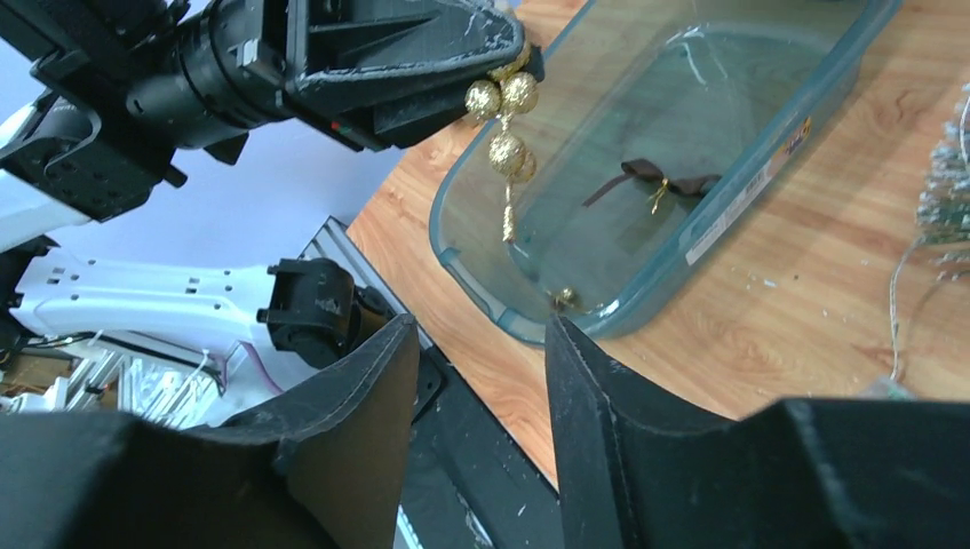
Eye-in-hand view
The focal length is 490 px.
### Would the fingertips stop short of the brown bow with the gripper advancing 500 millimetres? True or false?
False

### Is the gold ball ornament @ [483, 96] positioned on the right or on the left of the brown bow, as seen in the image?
Left

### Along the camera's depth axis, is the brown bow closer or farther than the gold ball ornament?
Farther

